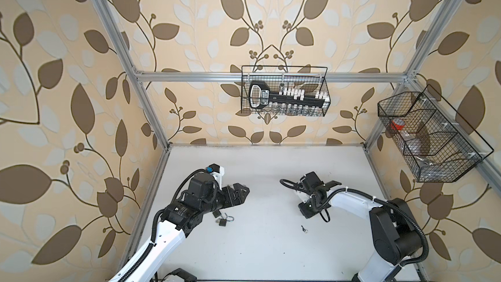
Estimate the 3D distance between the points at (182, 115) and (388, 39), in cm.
97.7
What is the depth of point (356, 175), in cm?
108.7
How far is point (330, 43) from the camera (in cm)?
84.9
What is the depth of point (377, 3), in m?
0.750
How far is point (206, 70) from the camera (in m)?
0.934
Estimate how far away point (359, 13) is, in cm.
76.8
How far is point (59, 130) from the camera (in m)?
0.596
